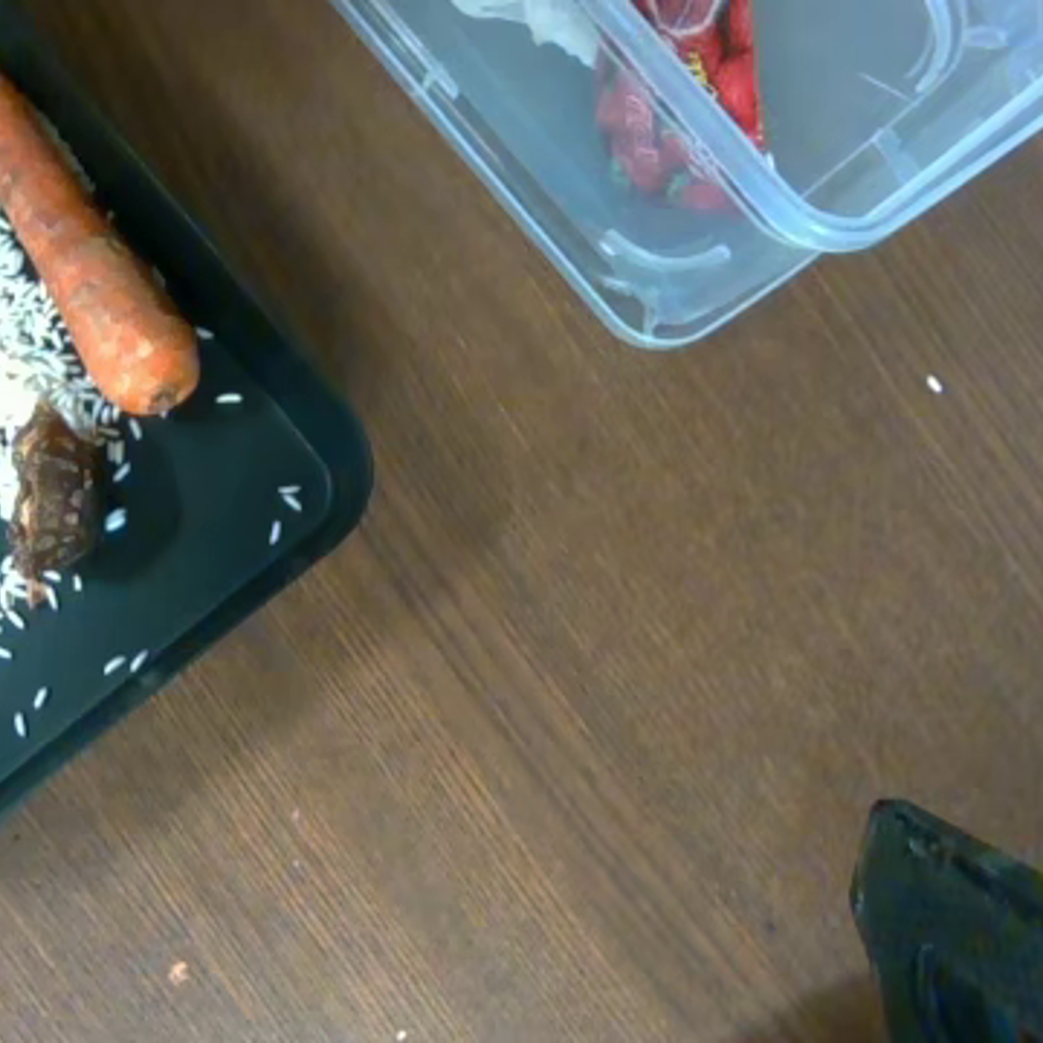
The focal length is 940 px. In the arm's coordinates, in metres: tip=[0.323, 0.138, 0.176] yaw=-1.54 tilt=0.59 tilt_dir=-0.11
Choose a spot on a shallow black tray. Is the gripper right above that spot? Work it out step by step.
Shallow black tray: at (189, 569)
Where the gripper would land: (342, 715)
Error right in the image ~ -0.046 m
Error up in the image ~ 0.042 m
Image right, in the arm's axes = (cos(yaw), sin(yaw)) = (cos(-1.54), sin(-1.54)) = (0.031, -1.000)
Image up, in the arm's axes = (-sin(yaw), cos(yaw)) = (1.000, 0.031)
Move = error right * image right + error up * image up = -0.046 * (0.031, -1.000) + 0.042 * (1.000, 0.031) = (0.041, 0.047) m
Goal = tip + move = (0.323, 0.138) + (0.041, 0.047) = (0.364, 0.185) m
Distance to move = sqrt(0.041**2 + 0.047**2) = 0.062 m
Lined up (within 0.02 m)? 0.062 >= 0.02, so no
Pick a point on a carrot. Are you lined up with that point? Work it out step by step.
Carrot: at (137, 346)
Where the gripper would land: (342, 715)
Error right in the image ~ -0.058 m
Error up in the image ~ 0.099 m
Image right, in the arm's axes = (cos(yaw), sin(yaw)) = (cos(-1.54), sin(-1.54)) = (0.031, -1.000)
Image up, in the arm's axes = (-sin(yaw), cos(yaw)) = (1.000, 0.031)
Move = error right * image right + error up * image up = -0.058 * (0.031, -1.000) + 0.099 * (1.000, 0.031) = (0.097, 0.061) m
Goal = tip + move = (0.323, 0.138) + (0.097, 0.061) = (0.420, 0.199) m
Distance to move = sqrt(0.097**2 + 0.061**2) = 0.115 m
Lined up (within 0.02 m)? 0.115 >= 0.02, so no
